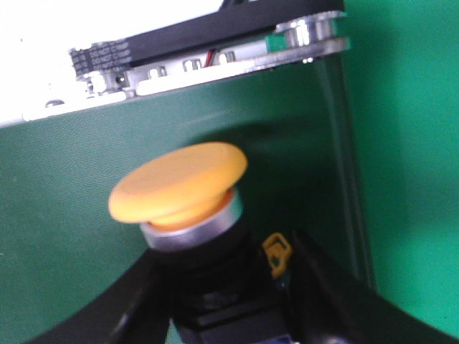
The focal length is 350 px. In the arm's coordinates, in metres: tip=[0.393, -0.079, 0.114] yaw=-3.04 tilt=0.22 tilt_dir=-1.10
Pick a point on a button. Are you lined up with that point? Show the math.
Button: at (180, 188)
Going straight down, the gripper lands at: (236, 260)
Error right in the picture: about -0.012 m
Error up in the picture: about 0.029 m
Picture right, in the arm's axes = (cos(yaw), sin(yaw)) = (cos(-3.04), sin(-3.04)) = (-0.995, -0.101)
Picture up, in the arm's axes = (-sin(yaw), cos(yaw)) = (0.101, -0.995)
Move = error right * picture right + error up * picture up = -0.012 * (-0.995, -0.101) + 0.029 * (0.101, -0.995) = (0.015, -0.028) m
Target = tip + move = (0.393, -0.079) + (0.015, -0.028) = (0.408, -0.107) m
Length of the move = sqrt(0.015^2 + (-0.028)^2) = 0.032 m
Lined up (within 0.02 m)? 0.032 >= 0.02, so no
